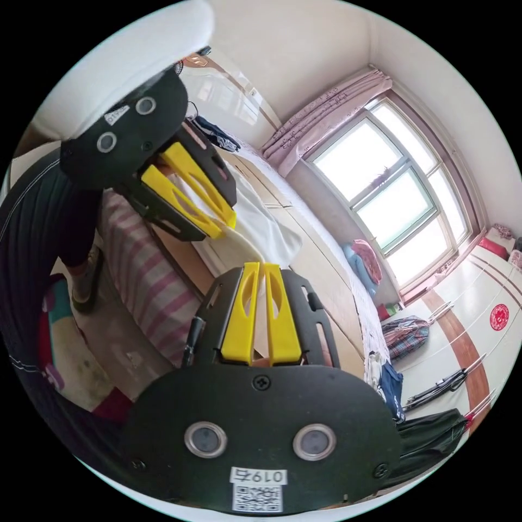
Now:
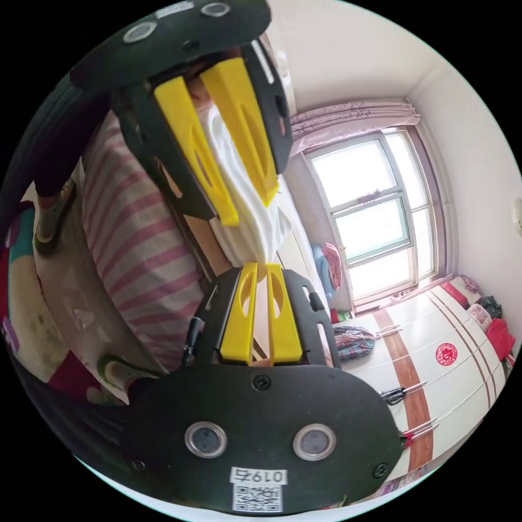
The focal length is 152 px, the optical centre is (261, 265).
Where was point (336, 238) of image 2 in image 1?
[363, 231]
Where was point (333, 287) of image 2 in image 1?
[374, 282]
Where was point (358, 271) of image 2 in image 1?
[395, 258]
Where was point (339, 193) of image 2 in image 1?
[351, 185]
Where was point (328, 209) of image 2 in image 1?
[346, 205]
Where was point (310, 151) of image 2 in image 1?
[309, 154]
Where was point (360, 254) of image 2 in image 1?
[392, 239]
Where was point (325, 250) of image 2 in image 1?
[356, 247]
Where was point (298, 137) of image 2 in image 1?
[292, 146]
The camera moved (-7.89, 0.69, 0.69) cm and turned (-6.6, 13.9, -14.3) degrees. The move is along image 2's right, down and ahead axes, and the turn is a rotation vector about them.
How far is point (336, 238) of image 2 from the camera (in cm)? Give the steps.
Match in image 1: (363, 231)
Lens distortion: too large to triangulate
Depth ≈ 306.2 cm
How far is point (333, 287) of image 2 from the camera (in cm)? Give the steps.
Match in image 1: (374, 282)
Lens distortion: too large to triangulate
Depth ≈ 258.4 cm
